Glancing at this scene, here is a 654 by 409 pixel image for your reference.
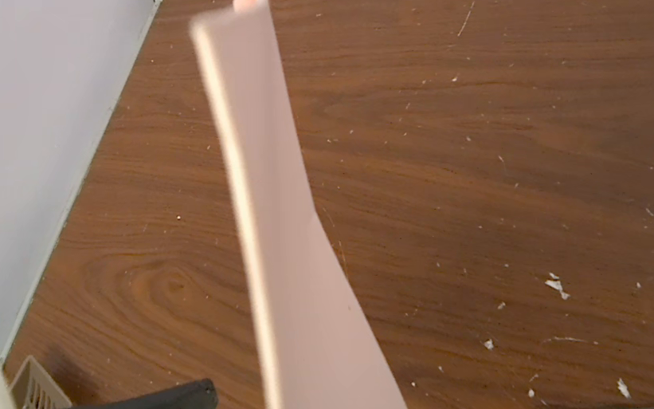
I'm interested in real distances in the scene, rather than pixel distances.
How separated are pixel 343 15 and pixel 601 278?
1.058 ft

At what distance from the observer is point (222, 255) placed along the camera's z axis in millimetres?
485

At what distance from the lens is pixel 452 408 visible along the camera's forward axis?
14.53 inches

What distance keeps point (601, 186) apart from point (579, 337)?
3.87 inches

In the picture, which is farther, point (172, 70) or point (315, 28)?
point (172, 70)

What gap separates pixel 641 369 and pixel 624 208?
0.315 feet

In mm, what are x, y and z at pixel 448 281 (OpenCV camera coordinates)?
(85, 49, 404)

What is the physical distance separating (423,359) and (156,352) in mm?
230

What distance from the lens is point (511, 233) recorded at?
0.400 metres

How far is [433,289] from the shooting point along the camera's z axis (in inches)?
15.93

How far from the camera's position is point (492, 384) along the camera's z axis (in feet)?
1.201

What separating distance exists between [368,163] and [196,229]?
0.178 metres

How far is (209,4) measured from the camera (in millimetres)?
651

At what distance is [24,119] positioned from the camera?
0.582 meters

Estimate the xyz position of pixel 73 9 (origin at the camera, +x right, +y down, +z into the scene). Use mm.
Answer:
(-319, -228, 621)

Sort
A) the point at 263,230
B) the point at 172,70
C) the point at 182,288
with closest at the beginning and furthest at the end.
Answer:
the point at 263,230, the point at 182,288, the point at 172,70

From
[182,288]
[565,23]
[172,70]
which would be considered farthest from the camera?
[172,70]

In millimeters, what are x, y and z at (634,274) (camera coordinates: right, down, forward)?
(189, 39, 363)

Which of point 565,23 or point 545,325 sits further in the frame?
point 565,23

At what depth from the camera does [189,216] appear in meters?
0.521

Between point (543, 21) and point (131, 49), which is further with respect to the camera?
point (131, 49)

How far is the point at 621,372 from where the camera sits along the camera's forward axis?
1.129ft

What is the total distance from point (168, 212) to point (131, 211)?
5.3cm
